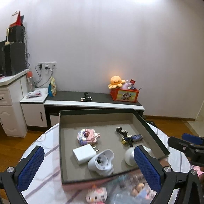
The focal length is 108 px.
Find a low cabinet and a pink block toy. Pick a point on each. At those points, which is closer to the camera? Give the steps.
Low cabinet: pixel (94, 103), depth ~ 116.5 cm
Pink block toy: pixel (87, 137), depth ~ 29.4 cm
Depths: 29.4 < 116.5
Answer: pink block toy
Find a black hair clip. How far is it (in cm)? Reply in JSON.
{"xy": [124, 134], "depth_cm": 32.0}
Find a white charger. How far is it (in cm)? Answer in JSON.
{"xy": [84, 154], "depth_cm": 25.1}
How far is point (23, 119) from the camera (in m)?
1.15
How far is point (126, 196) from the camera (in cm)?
13.9
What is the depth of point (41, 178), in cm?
20.3
